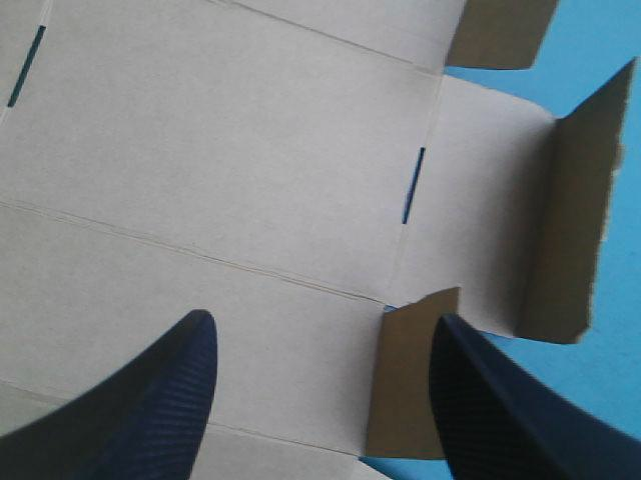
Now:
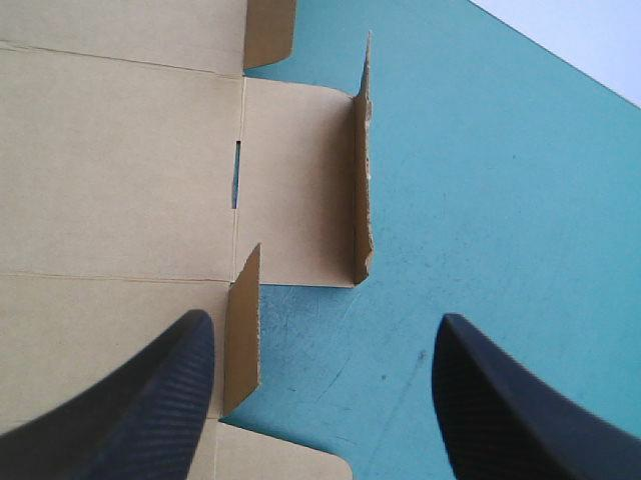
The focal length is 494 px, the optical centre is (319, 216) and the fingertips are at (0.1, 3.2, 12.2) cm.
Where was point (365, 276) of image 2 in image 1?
[556, 342]
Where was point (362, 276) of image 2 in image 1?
[547, 338]
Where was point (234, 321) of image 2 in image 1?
[396, 358]
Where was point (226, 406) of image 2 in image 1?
[371, 446]
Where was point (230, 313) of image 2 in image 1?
[386, 342]
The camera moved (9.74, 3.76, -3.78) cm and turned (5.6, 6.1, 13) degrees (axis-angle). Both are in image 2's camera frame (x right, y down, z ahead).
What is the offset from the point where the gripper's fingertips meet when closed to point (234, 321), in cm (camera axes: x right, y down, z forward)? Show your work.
In image 1: (396, 358)
Lens distortion: small
With the camera's turn undone = (396, 358) rotated by (-5.6, -6.1, -13) degrees = (381, 393)
Parallax in x = 381 - 234 = 147 px
Pixels from centre = 381 - 319 = 62 px
Depth = (focal length * move right - pixels from centre * move ahead) / parallax = (494 * 9.74 - 62 * (-3.78)) / 147 = (4811.56 - (-234.36)) / 147 = 5045.92 / 147 = 34.3 cm
Right of the camera = (x - centre x) * depth / focal length = (234 - 319) * 34.3 / 494 = -5.9 cm
Down from the camera = (y - centre y) * depth / focal length = (321 - 216) * 34.3 / 494 = 7.3 cm
Offset = (right, down, depth) - fingertips = (-5.9, 7.3, 34.3) - (0.1, 3.2, 12.2) = (-6.0, 4.1, 22.1) cm
Between the fingers? no
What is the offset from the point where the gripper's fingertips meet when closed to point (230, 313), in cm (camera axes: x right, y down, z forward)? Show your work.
In image 1: (386, 342)
Lens distortion: small
With the camera's turn undone = (386, 342) rotated by (-5.6, -6.1, -13) degrees = (367, 380)
Parallax in x = 367 - 230 = 137 px
Pixels from centre = 367 - 319 = 48 px
Depth = (focal length * move right - pixels from centre * move ahead) / parallax = (494 * 9.74 - 48 * (-3.78)) / 137 = (4811.56 - (-181.44)) / 137 = 4993 / 137 = 36.4 cm
Right of the camera = (x - centre x) * depth / focal length = (230 - 319) * 36.4 / 494 = -6.6 cm
Down from the camera = (y - centre y) * depth / focal length = (313 - 216) * 36.4 / 494 = 7.1 cm
Offset = (right, down, depth) - fingertips = (-6.6, 7.1, 36.4) - (0.1, 3.2, 12.2) = (-6.7, 3.9, 24.2) cm
Between the fingers? no
